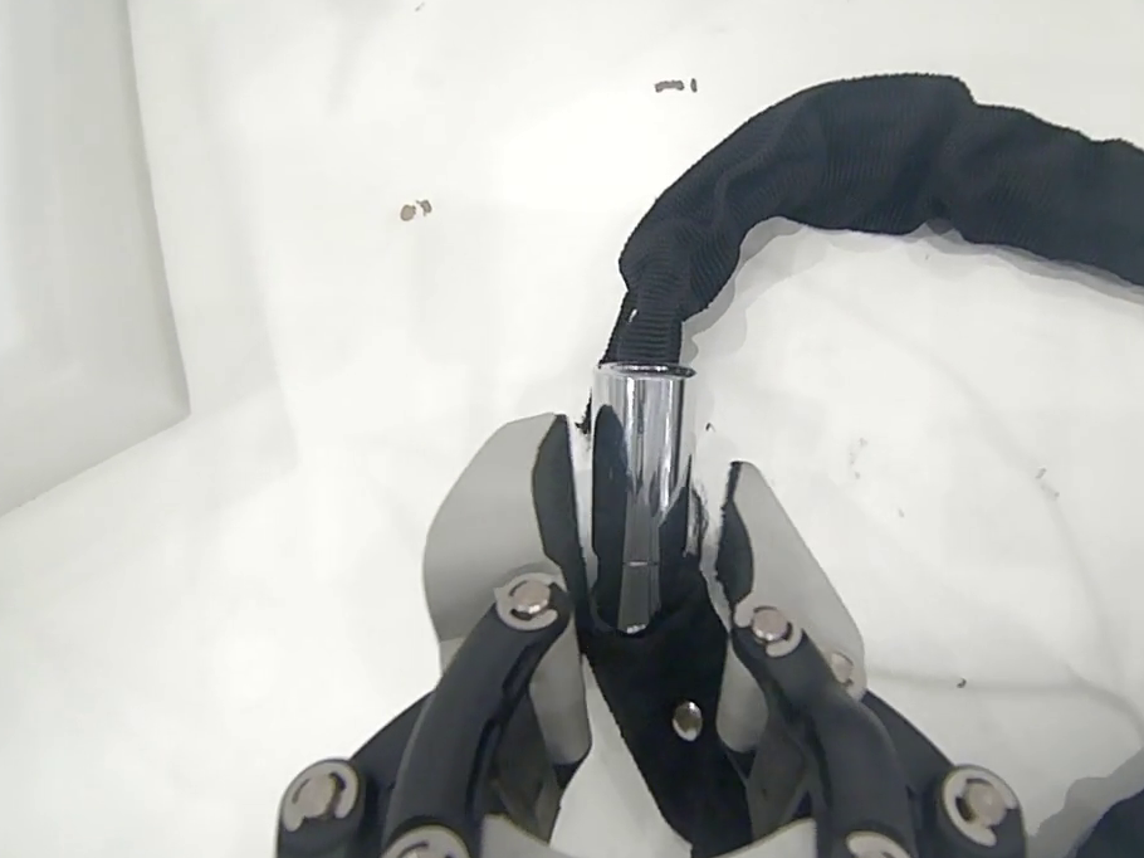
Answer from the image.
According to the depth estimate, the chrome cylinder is 0.106 m from the camera.
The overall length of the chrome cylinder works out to 0.047 m.
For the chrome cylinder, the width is 0.018 m.
